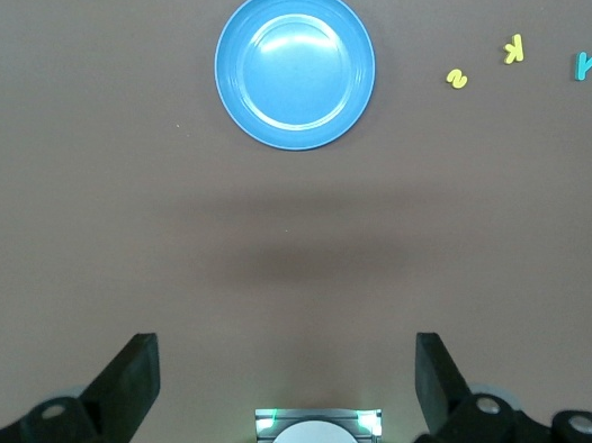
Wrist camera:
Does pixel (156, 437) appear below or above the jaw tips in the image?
below
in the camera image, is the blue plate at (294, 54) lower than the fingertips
no
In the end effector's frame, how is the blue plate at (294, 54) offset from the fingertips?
left 1.8 centimeters, up 18.3 centimeters and forward 40.1 centimeters
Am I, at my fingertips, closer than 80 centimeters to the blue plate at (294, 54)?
yes
